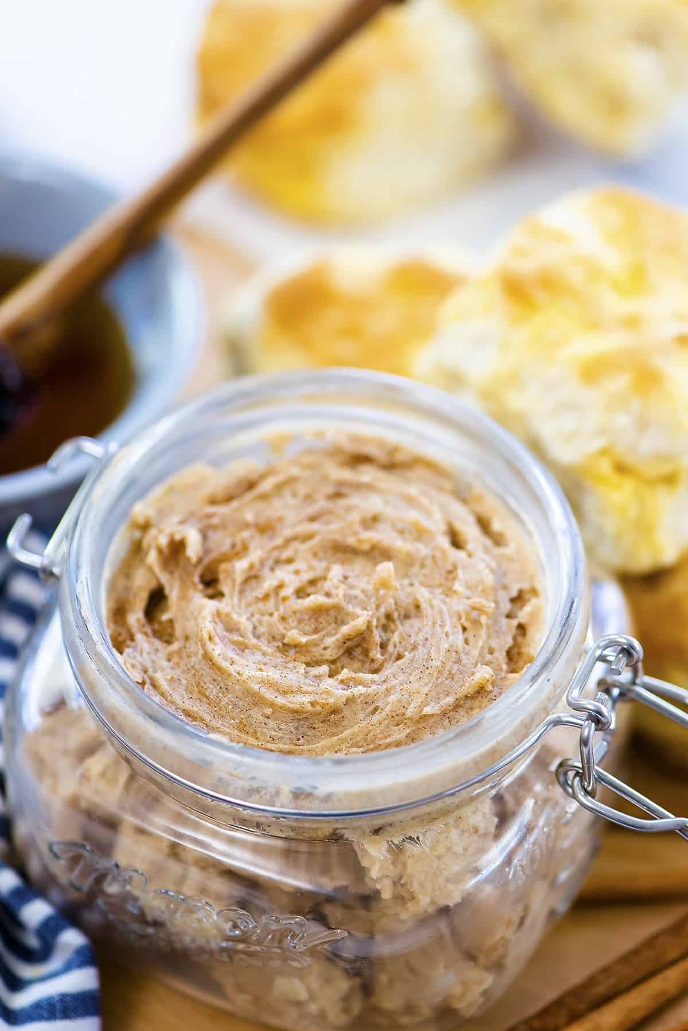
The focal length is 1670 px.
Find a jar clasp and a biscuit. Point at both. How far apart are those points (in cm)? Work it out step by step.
Jar clasp: at (69, 515), depth ≈ 30.6 cm
Biscuit: at (340, 311), depth ≈ 39.7 cm
Gap across the image ≈ 6.9 cm
Depth gap = 39.7 − 30.6 = 9.1 cm
Distance = √(gap across the image² + depth gap²) = √(6.9² + 9.1²) = 11.4 cm
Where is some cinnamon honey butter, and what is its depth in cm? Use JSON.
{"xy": [324, 597], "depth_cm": 29.6}
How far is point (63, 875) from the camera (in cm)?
31.0
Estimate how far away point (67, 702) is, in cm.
30.7
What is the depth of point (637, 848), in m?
0.339
